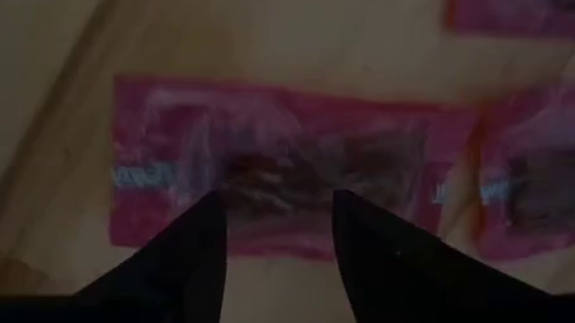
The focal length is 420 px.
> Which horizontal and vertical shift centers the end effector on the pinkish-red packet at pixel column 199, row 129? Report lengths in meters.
left 0.024 m, up 0.012 m
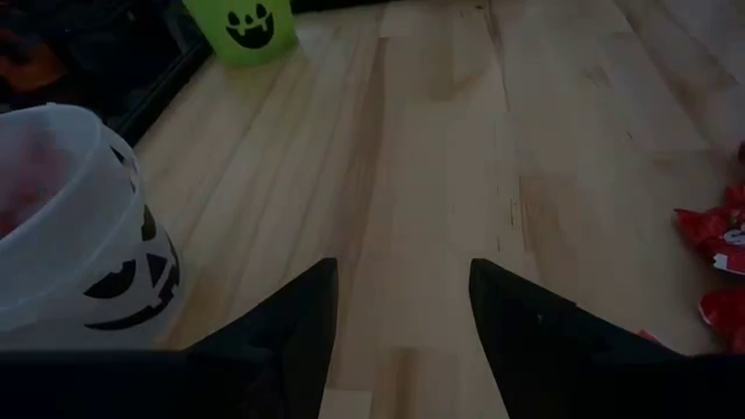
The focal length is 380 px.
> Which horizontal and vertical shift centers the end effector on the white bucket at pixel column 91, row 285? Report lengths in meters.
left 0.155 m, down 0.044 m
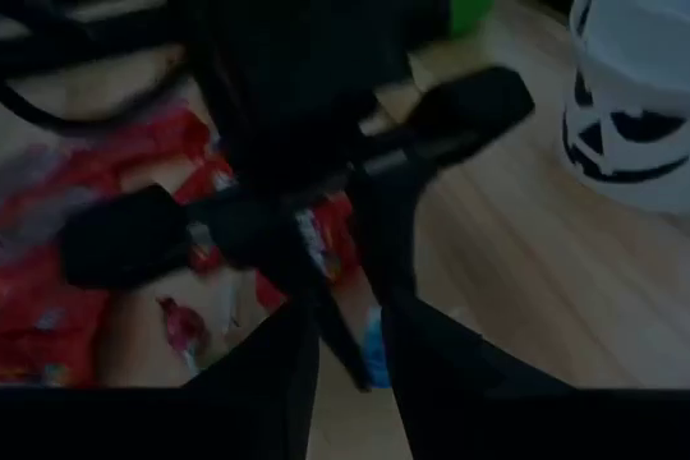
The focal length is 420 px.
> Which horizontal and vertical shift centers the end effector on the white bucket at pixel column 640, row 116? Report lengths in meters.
right 0.165 m, up 0.037 m
